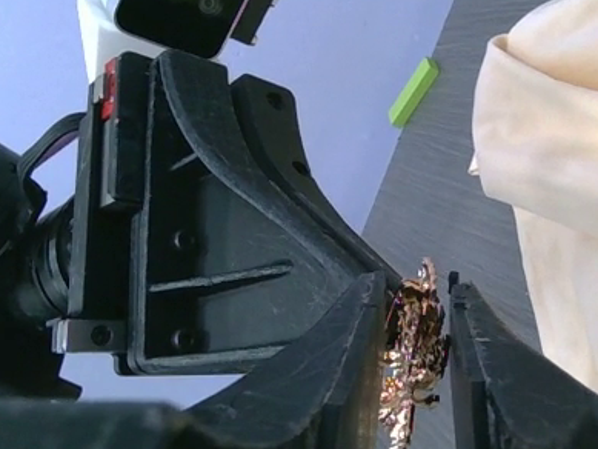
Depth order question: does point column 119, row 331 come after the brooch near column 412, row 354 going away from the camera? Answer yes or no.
yes
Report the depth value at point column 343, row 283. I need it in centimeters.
Depth: 16.6 centimeters.
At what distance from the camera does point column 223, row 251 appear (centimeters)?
20.4 centimeters from the camera.
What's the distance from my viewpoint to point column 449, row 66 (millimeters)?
The camera is 628 millimeters from point column 449, row 66.
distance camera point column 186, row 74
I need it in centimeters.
Its depth is about 21.8 centimeters.
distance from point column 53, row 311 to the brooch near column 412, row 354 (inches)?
Best guess: 6.7 inches.
